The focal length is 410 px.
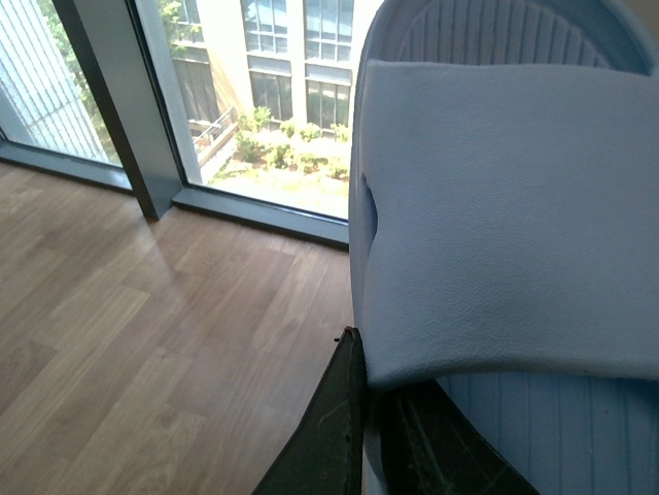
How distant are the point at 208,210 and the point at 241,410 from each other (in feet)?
2.165

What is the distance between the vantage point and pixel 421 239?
8.1cm

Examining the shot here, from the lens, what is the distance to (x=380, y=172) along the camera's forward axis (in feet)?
0.322

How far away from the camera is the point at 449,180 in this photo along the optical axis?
89 millimetres

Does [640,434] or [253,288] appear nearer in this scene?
[640,434]

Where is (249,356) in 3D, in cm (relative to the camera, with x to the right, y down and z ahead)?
(-16.9, 22.0, 87.7)

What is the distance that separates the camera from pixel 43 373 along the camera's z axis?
33.83 inches

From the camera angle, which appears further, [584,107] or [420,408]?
[584,107]

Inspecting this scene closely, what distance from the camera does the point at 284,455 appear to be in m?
0.063

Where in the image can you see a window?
[278, 93]

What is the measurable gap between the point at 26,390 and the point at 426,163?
102.6 cm

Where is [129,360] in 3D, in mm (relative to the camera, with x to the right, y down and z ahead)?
(-428, 230, 876)

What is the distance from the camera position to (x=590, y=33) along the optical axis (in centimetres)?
13.9

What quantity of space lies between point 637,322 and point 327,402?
0.057m

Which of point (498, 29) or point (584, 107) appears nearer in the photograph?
point (584, 107)

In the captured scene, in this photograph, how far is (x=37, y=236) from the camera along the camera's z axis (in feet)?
3.765

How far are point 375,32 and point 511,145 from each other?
6.5 centimetres

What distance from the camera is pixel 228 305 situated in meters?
0.967
